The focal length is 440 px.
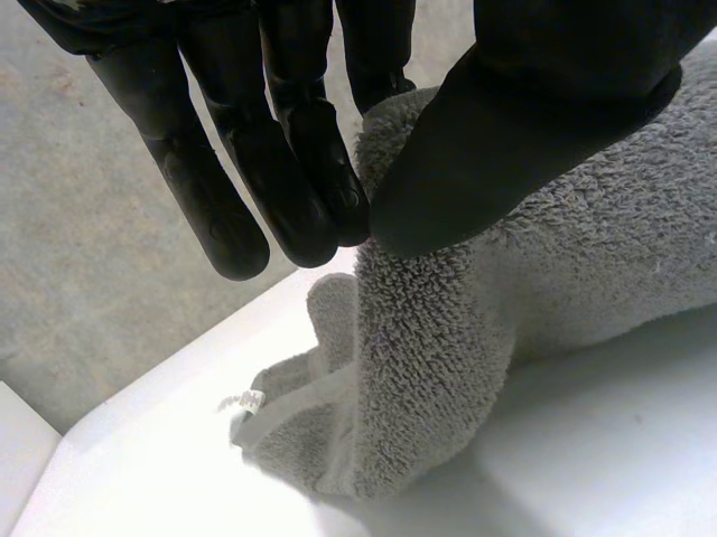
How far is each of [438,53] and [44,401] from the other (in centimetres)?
86.0

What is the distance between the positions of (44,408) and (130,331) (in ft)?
0.55

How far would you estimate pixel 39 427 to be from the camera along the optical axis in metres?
0.63

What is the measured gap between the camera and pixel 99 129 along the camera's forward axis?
0.62 metres

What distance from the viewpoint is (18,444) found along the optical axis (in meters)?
0.57

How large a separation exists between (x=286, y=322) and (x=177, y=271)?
0.799 feet

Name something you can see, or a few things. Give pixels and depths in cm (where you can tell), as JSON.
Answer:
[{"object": "small white label", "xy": [250, 402], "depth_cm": 41.3}, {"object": "towel", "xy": [538, 291]}]

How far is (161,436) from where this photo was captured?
1.525 ft

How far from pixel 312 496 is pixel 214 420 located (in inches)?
7.59

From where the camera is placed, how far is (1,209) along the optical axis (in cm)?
60.2

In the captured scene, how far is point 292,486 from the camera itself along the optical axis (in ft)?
0.97

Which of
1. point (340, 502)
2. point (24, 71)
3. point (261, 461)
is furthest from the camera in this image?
point (24, 71)

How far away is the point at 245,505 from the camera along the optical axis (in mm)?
302

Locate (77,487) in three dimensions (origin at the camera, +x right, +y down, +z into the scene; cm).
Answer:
(-30.6, 23.4, 47.3)

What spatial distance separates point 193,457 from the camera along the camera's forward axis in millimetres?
394

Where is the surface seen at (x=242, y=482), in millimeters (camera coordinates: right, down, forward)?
(-87, 156, 324)

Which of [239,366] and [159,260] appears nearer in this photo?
[239,366]
